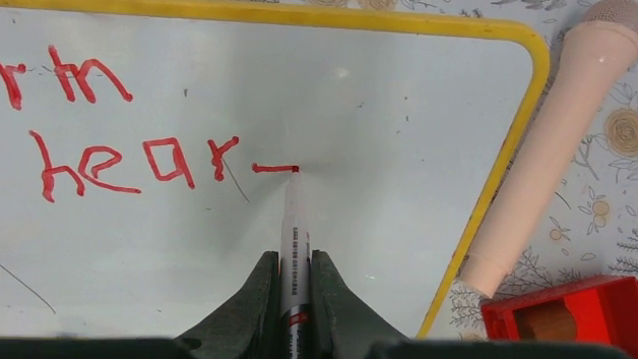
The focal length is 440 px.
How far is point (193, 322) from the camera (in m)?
0.266
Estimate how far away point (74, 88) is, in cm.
16.4
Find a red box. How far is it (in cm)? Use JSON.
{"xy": [588, 310], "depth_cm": 30.8}
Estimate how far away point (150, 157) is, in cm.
18.6
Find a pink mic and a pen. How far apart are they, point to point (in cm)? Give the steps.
Pink mic: at (602, 45), depth ≈ 30.6 cm
Pen: at (292, 315), depth ≈ 10.6 cm
Difference across the image ≈ 25.8 cm
Depth difference = 30.6 - 10.6 = 20.0 cm
Straight-line distance = sqrt(difference across the image^2 + depth difference^2) = sqrt(25.8^2 + 20.0^2) = 32.6 cm
